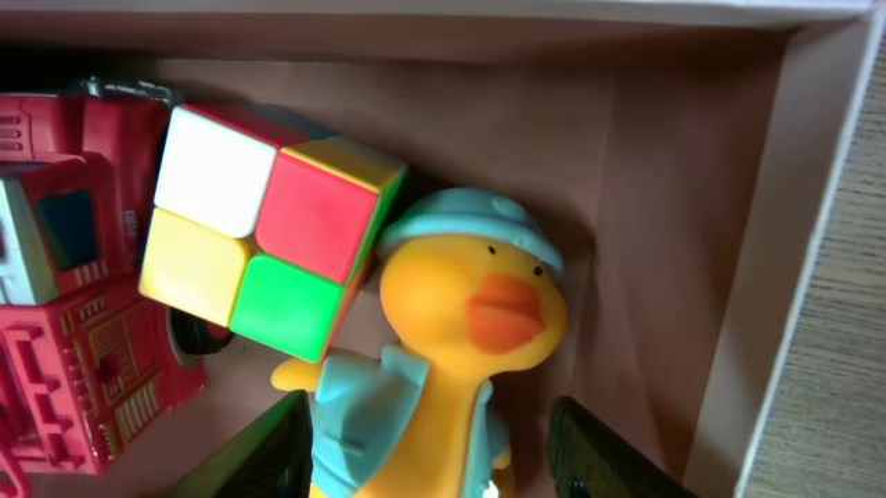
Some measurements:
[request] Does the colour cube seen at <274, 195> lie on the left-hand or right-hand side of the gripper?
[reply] left
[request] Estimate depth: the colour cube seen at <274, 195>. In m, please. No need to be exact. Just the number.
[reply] 0.10
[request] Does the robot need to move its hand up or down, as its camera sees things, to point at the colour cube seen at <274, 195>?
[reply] up
